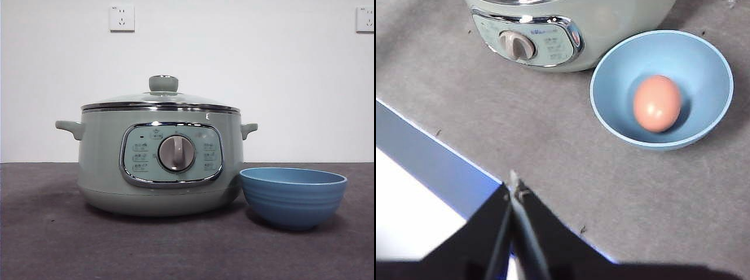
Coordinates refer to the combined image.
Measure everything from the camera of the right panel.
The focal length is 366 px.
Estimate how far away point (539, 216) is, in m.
0.102
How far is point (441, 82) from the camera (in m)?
0.505
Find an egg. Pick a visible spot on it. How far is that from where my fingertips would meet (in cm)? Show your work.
Where the fingertips would meet: pixel (513, 189), depth: about 13.4 cm
Egg: pixel (656, 103), depth: about 34.5 cm
Forward = object depth - fingertip depth = 34.5 - 13.4 = 21.1 cm
Right of the fingertips: about 13.3 cm
Down from the fingertips: about -4.1 cm
Straight-line distance = sqrt(forward^2 + right^2 + down^2) = sqrt(21.1^2 + 13.3^2 + (-4.1)^2) = 25.3 cm
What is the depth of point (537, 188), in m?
0.393
